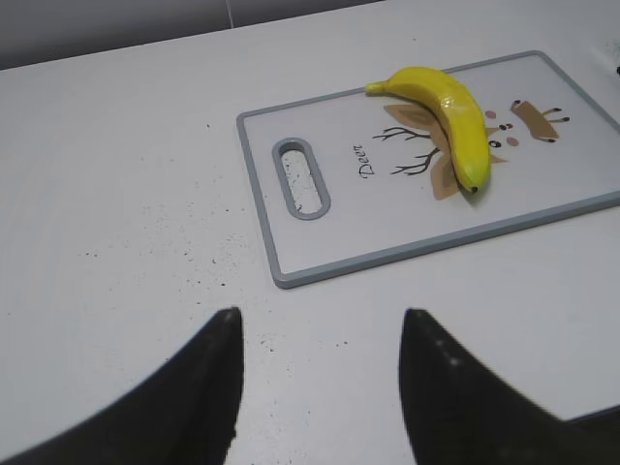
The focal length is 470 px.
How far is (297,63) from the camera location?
566 millimetres

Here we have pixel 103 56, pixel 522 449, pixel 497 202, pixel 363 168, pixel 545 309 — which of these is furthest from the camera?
pixel 103 56

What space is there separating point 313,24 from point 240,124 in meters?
0.209

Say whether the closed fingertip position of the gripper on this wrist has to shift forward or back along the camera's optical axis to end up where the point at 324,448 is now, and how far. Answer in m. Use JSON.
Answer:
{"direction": "forward", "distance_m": 0.183}

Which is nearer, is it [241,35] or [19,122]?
[19,122]

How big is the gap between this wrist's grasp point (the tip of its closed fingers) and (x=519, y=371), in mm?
257

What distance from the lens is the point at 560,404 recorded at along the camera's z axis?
310 millimetres

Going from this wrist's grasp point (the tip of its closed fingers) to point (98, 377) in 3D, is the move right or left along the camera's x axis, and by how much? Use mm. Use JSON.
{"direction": "left", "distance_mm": 155}

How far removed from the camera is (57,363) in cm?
34.9

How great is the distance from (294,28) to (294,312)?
0.405 m

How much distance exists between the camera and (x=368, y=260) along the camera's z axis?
378 millimetres

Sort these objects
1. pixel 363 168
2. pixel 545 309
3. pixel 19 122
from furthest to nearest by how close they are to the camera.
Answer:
pixel 19 122, pixel 363 168, pixel 545 309

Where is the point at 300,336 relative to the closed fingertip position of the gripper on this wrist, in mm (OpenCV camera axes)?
(-11, 54, 230)

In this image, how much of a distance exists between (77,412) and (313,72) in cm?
41.0

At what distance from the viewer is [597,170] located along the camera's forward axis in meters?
0.423

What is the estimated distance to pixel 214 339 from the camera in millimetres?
98

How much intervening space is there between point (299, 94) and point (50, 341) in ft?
1.110

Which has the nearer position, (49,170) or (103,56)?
(49,170)

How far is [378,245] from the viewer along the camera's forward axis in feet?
1.273

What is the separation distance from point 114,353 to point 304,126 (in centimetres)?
27.2

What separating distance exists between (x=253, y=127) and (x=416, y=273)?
0.754 feet

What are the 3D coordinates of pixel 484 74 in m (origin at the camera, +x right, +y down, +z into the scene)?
(0.185, -0.156, 0.516)

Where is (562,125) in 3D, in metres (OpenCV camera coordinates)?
(0.239, -0.090, 0.460)

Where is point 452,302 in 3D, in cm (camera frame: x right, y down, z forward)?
(10.5, 6.3, 36.0)

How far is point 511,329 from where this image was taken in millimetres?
344

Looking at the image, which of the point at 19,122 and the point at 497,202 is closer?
the point at 497,202

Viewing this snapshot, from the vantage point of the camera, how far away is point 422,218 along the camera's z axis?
1.318ft
